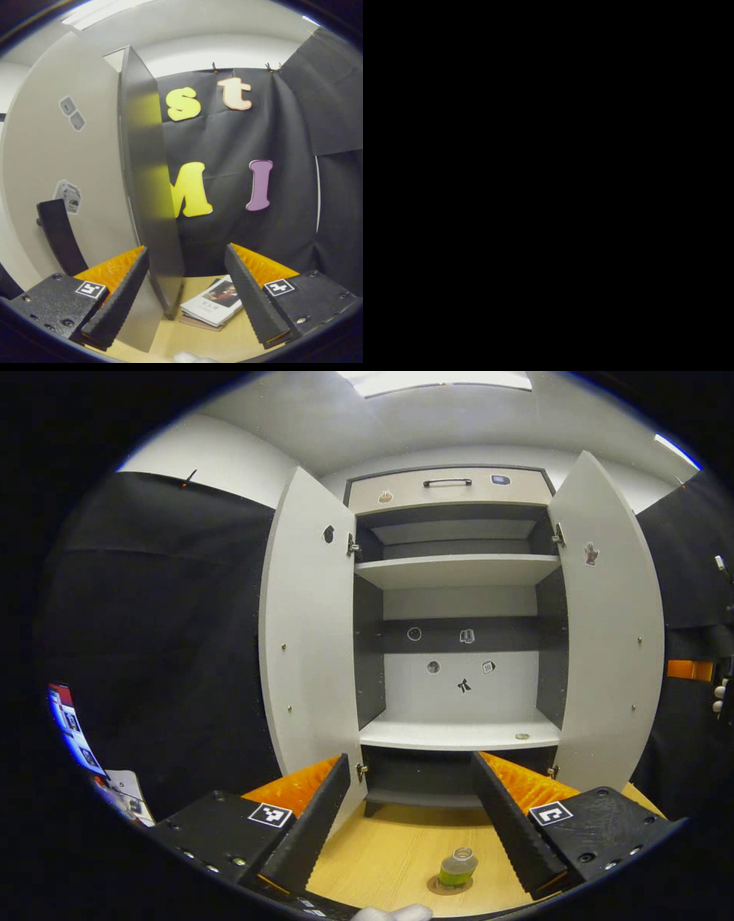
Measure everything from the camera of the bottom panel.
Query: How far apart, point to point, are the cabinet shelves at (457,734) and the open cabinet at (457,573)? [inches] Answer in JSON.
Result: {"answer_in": 17.2}
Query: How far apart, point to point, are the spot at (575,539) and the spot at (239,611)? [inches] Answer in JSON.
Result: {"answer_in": 42.1}
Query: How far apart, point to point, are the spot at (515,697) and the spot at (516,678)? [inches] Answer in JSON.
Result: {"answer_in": 2.6}
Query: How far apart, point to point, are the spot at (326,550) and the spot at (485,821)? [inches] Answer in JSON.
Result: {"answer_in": 32.8}
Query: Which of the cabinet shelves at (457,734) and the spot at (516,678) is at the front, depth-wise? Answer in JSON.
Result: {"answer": "cabinet shelves at (457,734)"}
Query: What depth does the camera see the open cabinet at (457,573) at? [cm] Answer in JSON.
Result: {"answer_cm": 53.7}
